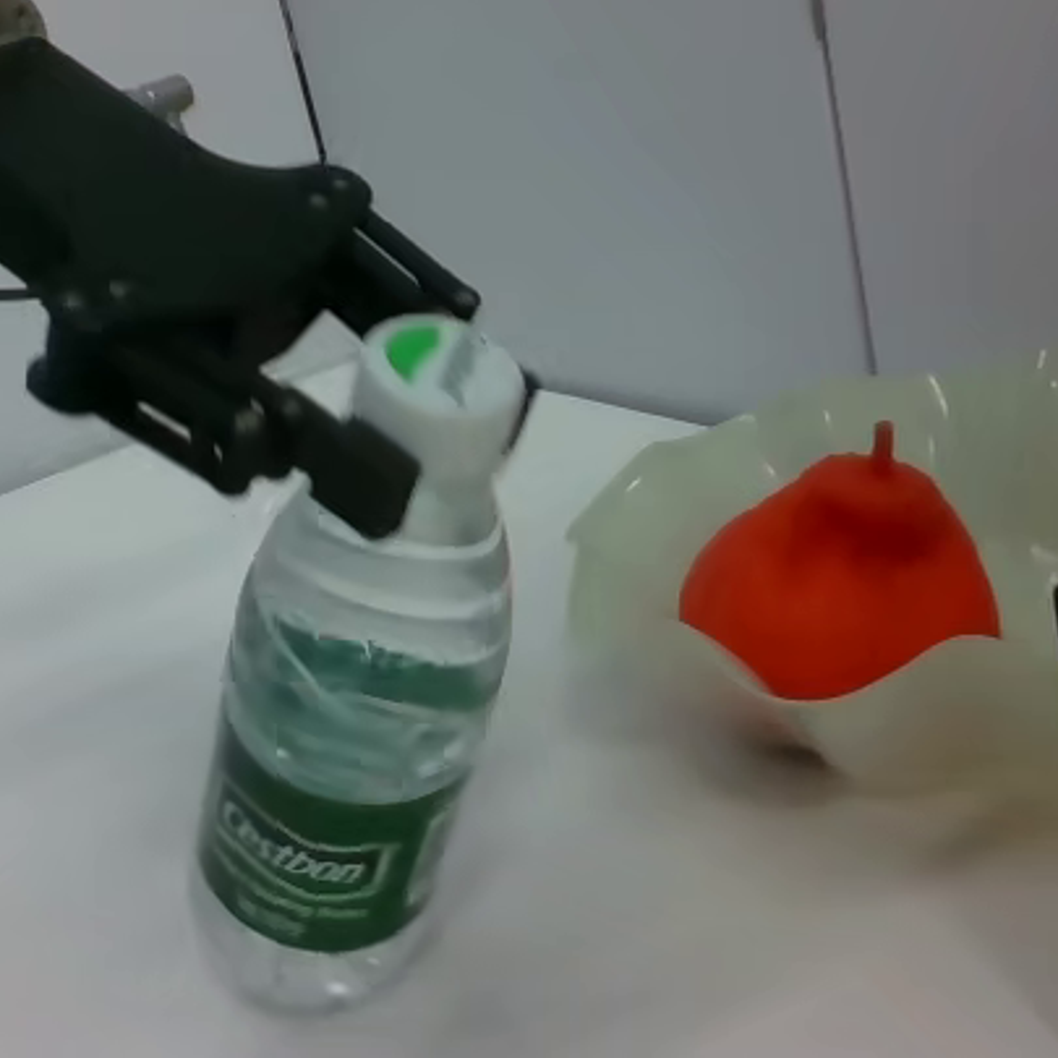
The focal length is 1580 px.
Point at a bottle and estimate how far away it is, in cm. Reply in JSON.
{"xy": [369, 641], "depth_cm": 31.9}
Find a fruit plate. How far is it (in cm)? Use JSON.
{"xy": [1054, 455], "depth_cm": 51.4}
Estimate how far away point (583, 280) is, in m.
0.760
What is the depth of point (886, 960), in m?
0.363
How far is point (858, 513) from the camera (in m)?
0.443
